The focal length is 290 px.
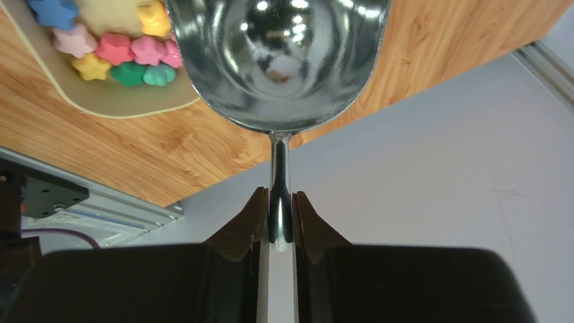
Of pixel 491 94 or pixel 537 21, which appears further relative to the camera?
pixel 491 94

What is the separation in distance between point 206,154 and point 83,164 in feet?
0.466

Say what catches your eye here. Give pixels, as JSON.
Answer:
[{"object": "metal scoop", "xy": [280, 60]}]

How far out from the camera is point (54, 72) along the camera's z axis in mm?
178

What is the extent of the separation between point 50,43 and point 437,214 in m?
0.533

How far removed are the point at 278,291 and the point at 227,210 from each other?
173 millimetres

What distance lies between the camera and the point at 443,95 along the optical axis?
54.6cm

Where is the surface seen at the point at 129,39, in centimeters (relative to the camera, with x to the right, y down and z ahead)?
(-10.9, -8.6, 20.3)

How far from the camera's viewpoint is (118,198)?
0.405m

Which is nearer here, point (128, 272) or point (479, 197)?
point (128, 272)

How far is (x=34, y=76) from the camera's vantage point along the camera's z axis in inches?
8.29

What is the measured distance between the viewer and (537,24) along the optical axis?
1.442 ft

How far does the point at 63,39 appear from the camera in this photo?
0.180 m

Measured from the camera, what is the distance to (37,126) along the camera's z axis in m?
0.248

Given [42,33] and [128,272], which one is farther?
[42,33]

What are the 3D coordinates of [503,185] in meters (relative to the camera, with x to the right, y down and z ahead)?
(0.371, 0.043, 0.483)

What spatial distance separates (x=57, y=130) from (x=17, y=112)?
3.4 cm

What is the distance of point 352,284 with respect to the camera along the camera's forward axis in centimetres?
3.2
